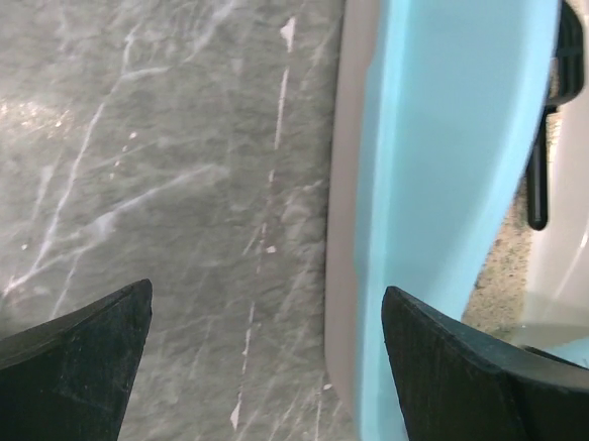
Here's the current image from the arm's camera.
Q: Is the gap between the fingertips and the black slotted scoop smaller than 60 centimeters?
A: Yes
Q: The light teal plastic litter box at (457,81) is how far from the camera? (Unit: cm) Round it.
A: ~20 centimeters
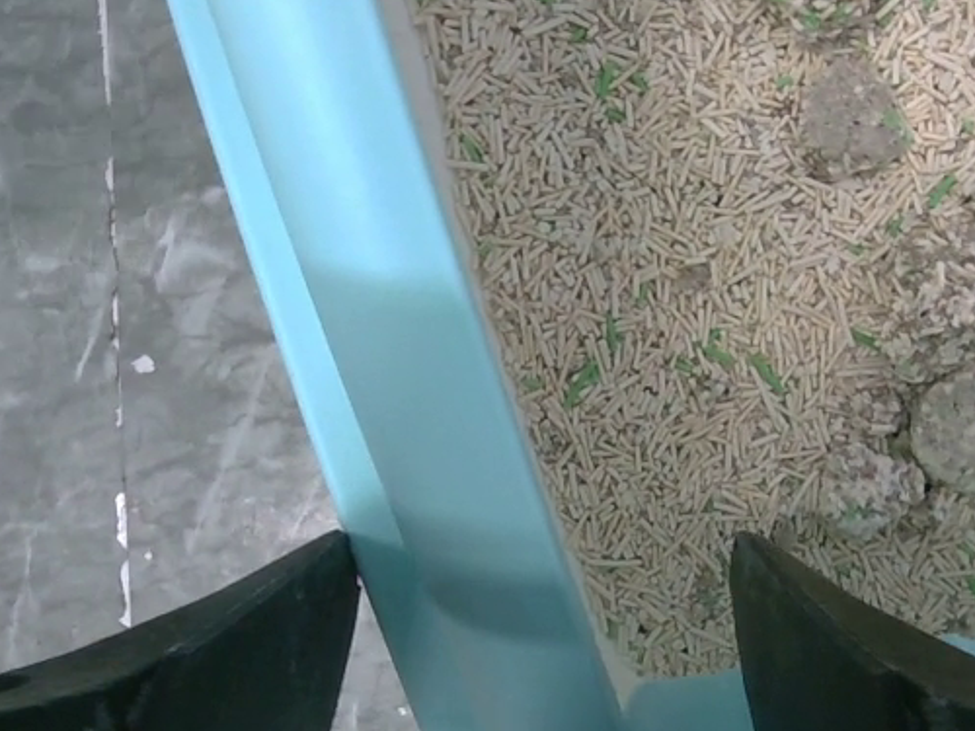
Q: Is the gap between the fingertips and the light teal plastic litter box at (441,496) smaller than 8.4 centimeters?
A: Yes
